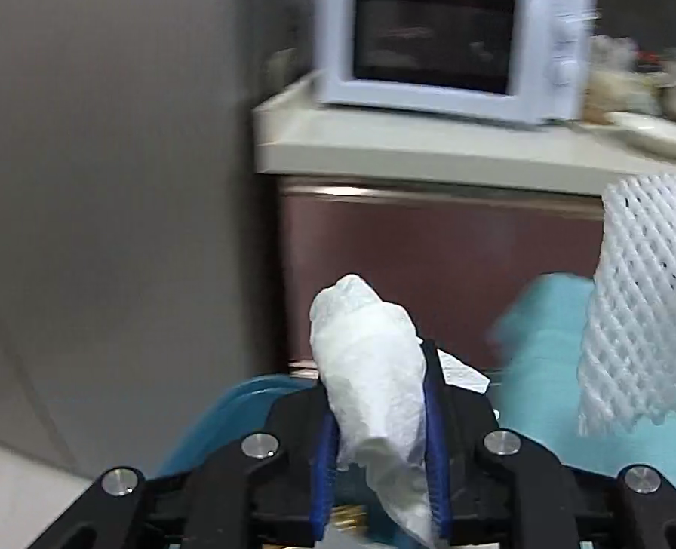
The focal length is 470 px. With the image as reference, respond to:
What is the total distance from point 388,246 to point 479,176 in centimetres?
15.7

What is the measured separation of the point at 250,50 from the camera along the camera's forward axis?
0.516m

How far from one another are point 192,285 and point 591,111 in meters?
0.791

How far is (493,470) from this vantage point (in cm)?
7.2

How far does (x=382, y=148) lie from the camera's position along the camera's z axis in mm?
565

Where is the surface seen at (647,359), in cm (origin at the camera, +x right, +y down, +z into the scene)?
(11.9, 3.6, 14.9)

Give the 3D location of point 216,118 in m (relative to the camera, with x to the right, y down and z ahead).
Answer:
(-0.138, -0.170, 0.483)

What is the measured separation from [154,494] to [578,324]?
0.401m

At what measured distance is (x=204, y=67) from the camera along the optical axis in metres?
0.453

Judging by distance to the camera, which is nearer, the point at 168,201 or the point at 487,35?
the point at 168,201

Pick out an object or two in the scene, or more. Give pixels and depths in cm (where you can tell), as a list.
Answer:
- foam net [659,309]
- counter [523,158]: 54.8 cm
- white microwave [448,45]: 64.5 cm
- crumpled white tissue [373,377]: 10.3 cm
- grey fridge [71,90]: 47.6 cm

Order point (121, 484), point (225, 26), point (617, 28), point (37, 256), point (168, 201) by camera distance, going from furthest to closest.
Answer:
point (617, 28)
point (37, 256)
point (168, 201)
point (225, 26)
point (121, 484)

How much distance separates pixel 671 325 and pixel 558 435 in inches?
6.22

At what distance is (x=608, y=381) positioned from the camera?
0.151 metres

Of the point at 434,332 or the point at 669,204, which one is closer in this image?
the point at 669,204

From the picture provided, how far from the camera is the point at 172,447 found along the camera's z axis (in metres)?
0.801

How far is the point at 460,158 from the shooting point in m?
0.558

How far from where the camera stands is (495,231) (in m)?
0.602
